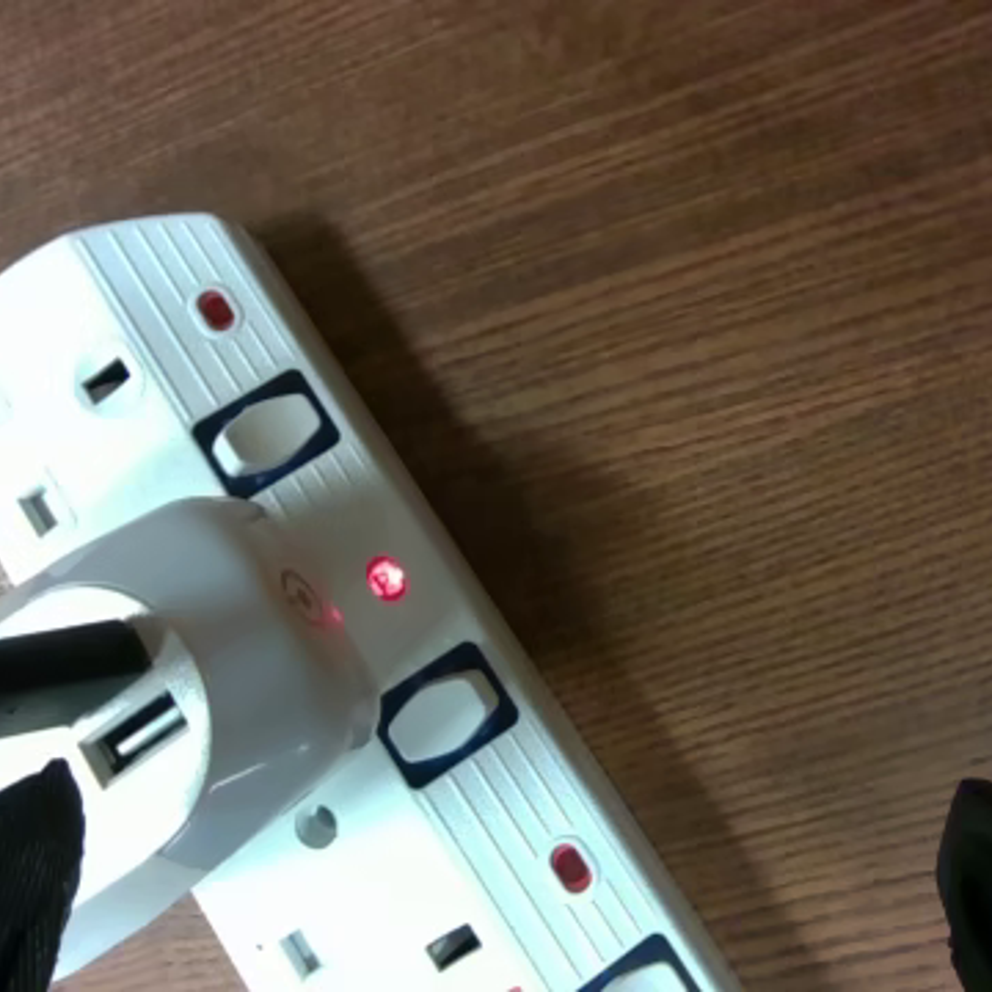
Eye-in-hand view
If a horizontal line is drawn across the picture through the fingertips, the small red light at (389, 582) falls above it.
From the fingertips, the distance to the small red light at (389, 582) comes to 6.0 centimeters.
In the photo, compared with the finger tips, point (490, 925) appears lower.
